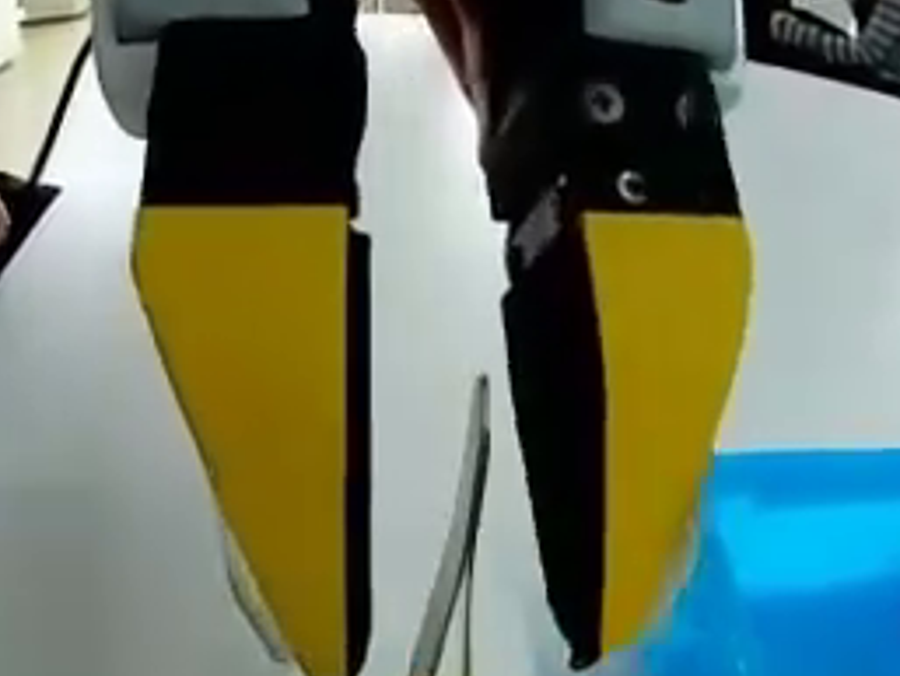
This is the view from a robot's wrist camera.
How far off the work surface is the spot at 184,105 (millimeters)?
140
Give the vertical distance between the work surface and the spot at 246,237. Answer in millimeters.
131
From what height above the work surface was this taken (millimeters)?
166
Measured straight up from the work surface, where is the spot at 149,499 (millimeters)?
0
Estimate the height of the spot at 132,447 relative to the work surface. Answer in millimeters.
0
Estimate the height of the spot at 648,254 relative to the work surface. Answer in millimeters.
129
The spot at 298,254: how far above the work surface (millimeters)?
130
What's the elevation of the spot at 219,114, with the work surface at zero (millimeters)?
140
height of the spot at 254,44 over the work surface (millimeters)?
145
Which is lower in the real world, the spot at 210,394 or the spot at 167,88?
spot at 210,394
